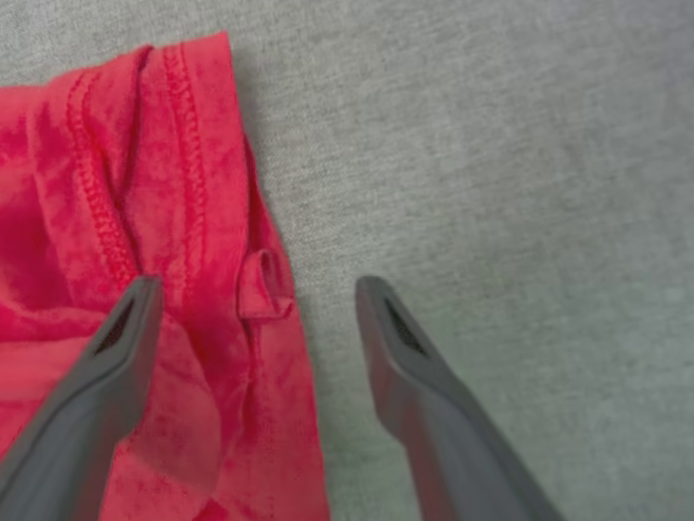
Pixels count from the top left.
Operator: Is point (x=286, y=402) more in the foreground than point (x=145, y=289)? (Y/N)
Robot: N
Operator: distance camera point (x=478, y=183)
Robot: That's 12.9cm.
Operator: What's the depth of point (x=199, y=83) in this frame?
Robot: 11.8cm.
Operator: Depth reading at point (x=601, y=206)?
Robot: 12.9cm.
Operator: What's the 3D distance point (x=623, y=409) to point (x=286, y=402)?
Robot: Somewhere around 7.9cm.
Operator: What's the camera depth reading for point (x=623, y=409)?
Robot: Point (x=623, y=409) sits about 12.6cm away.
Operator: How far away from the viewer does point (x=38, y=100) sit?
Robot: Around 11.4cm.
